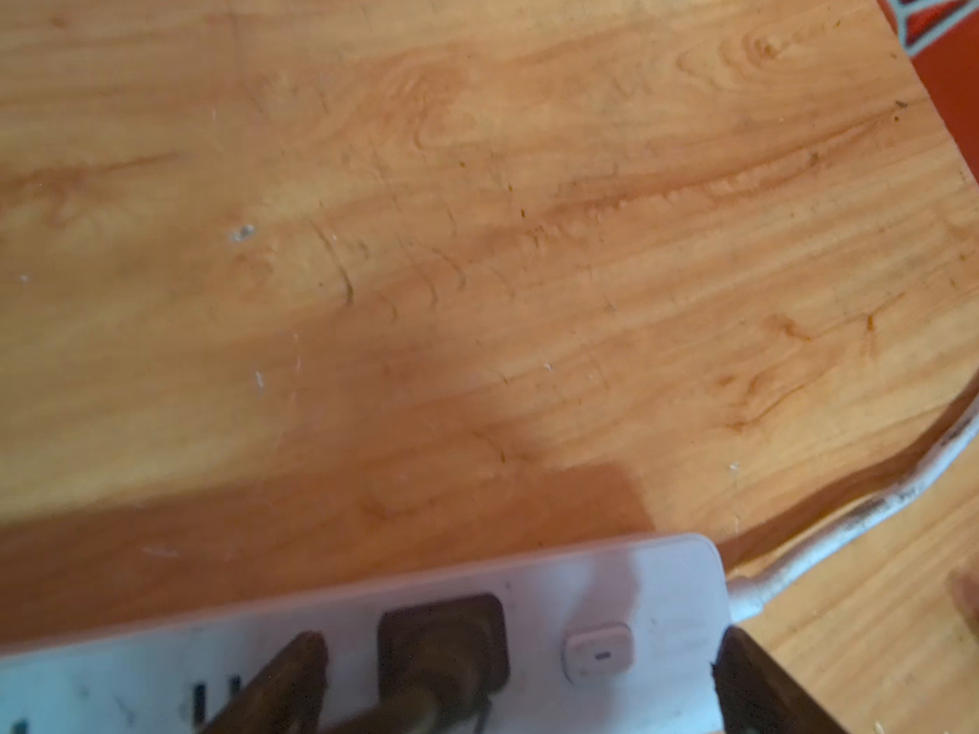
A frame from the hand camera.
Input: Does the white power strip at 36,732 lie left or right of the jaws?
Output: Left
